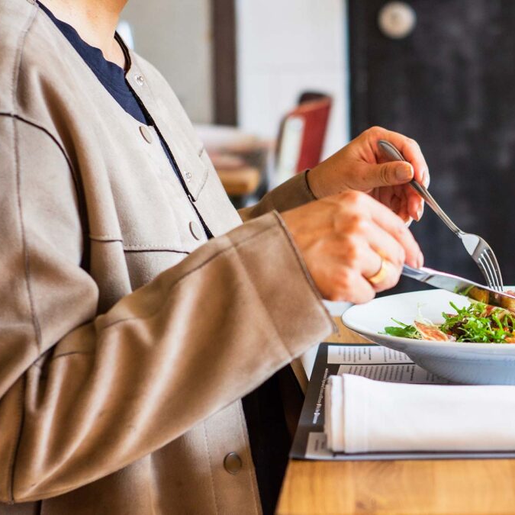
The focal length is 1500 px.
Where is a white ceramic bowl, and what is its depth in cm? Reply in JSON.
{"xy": [504, 354], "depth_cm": 109.8}
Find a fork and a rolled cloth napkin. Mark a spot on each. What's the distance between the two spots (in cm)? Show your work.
Fork: pixel (466, 238), depth ~ 136.2 cm
Rolled cloth napkin: pixel (484, 418), depth ~ 101.0 cm
Gap across the image ~ 12.5 cm
Depth gap = 136.2 - 101.0 = 35.2 cm
Straight-line distance = sqrt(gap across the image**2 + depth gap**2) = sqrt(12.5**2 + 35.2**2) = 37.4 cm
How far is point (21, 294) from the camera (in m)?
1.038
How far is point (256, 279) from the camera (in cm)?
102.7
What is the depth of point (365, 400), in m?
1.014
